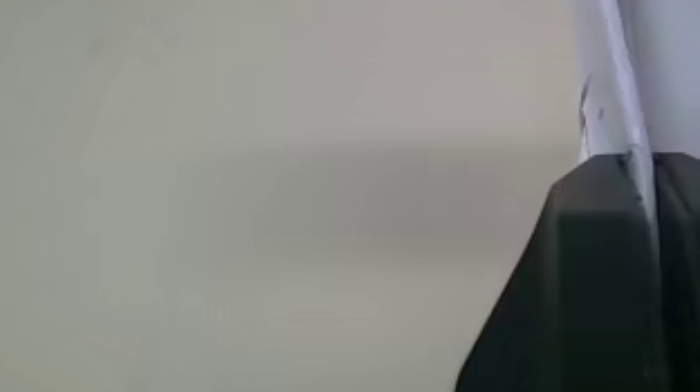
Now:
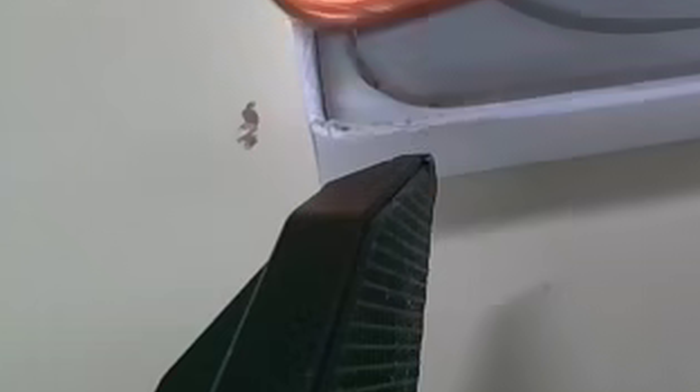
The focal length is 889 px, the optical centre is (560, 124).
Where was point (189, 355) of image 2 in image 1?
on the gripper
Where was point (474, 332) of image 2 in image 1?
out of view
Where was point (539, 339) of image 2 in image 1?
out of view
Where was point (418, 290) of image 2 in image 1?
on the gripper
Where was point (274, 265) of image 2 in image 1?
on the gripper
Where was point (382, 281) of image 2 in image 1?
on the gripper
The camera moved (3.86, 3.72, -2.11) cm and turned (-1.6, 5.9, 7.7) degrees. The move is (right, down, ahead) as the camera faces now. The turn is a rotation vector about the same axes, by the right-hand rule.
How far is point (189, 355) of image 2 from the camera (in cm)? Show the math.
In image 1: it moves with the camera, so can't triangulate
Estimated depth: about 6.5 cm
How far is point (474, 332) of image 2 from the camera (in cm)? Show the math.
In image 1: out of view, so can't triangulate
Estimated depth: about 12.2 cm
